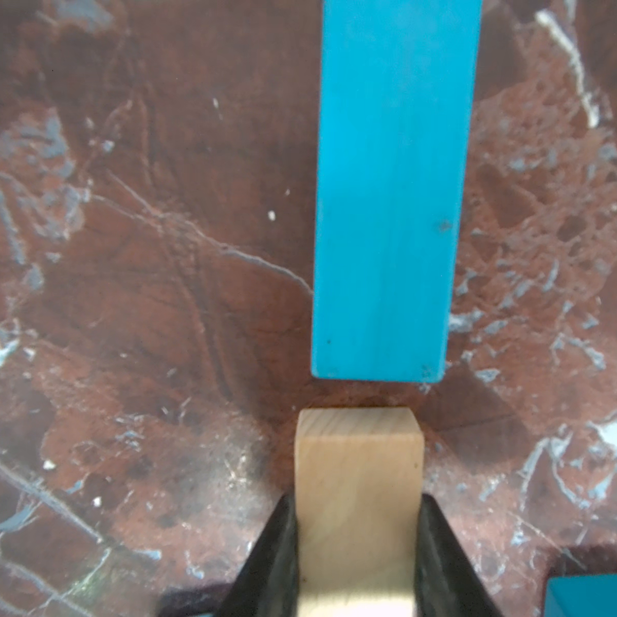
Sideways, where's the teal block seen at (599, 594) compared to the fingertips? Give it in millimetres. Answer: 70 millimeters right
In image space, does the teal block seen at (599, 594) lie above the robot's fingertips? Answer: No
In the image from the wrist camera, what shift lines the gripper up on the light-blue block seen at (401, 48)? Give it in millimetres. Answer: 8 millimeters right, 99 millimeters up
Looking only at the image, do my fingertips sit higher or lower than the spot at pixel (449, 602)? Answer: Higher
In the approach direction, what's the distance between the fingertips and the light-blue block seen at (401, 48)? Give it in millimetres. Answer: Around 15 millimeters
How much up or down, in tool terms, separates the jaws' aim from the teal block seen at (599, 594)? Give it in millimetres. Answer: 27 millimeters down
